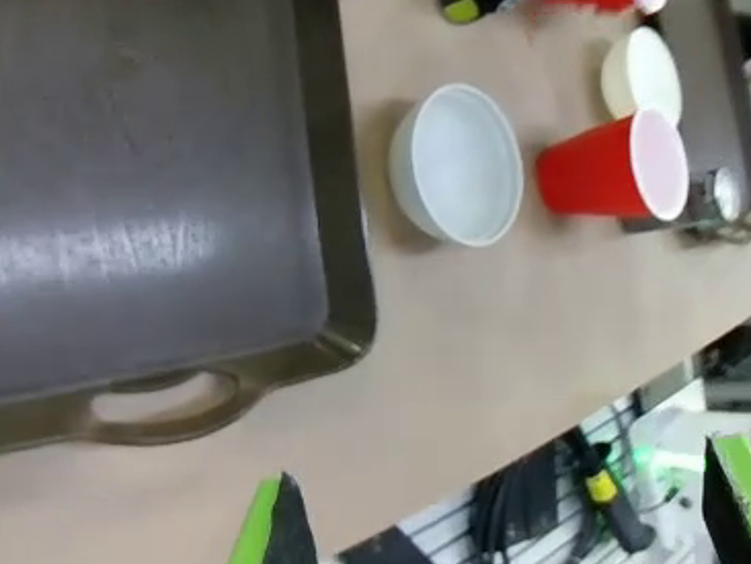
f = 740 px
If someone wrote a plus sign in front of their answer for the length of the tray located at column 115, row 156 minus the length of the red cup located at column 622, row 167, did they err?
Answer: no
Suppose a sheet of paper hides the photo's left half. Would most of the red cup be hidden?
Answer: no
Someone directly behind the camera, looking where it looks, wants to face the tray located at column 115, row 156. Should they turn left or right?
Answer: left
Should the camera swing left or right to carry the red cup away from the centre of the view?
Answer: left
